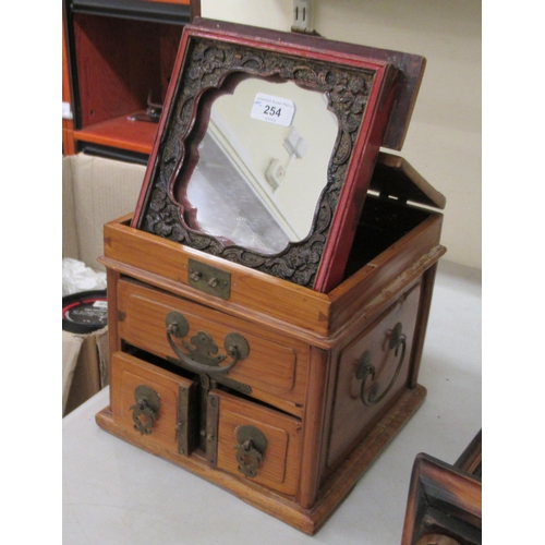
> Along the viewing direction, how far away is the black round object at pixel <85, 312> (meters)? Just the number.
1.390
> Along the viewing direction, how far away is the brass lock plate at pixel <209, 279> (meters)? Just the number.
0.930
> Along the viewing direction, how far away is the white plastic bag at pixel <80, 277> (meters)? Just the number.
1.478
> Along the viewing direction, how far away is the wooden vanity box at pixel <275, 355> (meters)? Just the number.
0.923
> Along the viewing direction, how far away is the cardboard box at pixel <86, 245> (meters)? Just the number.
1.540
